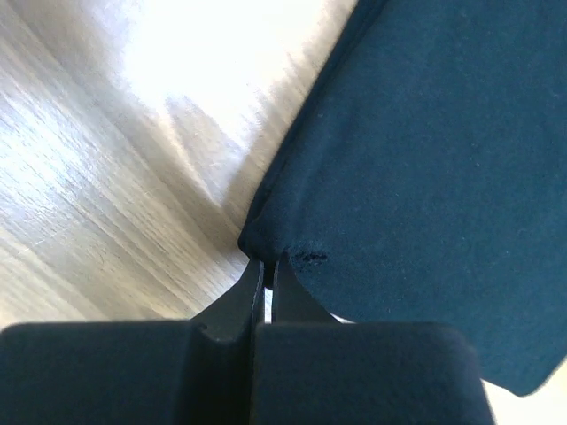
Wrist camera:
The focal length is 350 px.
Camera distance of the folded black t-shirt at (425,159), in millimetres? Digits only.

169

Can you tell how far the surface at (301,20) is from the camera, in millimetres? Digits only.

137

How far apart, point to point, are the folded black t-shirt at (425,159) and the surface at (337,187), in millimetres? Digits only.

47

The surface at (337,187) closer than 80 millimetres to the lens? Yes or no?

no

Measure how much further back the surface at (283,211) is relative to the surface at (461,349). Give it in millimetres. Digits only.

121

Give the depth of the surface at (81,275) relative to the camera. Give it in millimetres. Digits only.

137

